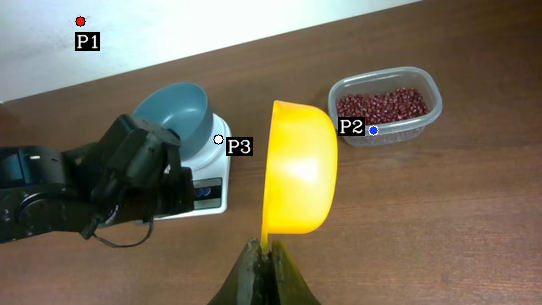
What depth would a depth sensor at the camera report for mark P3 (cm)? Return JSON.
{"result_cm": 52.4}
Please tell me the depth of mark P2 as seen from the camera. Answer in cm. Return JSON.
{"result_cm": 40.5}
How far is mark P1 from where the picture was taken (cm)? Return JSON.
{"result_cm": 69.8}
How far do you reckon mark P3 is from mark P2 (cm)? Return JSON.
{"result_cm": 27.7}
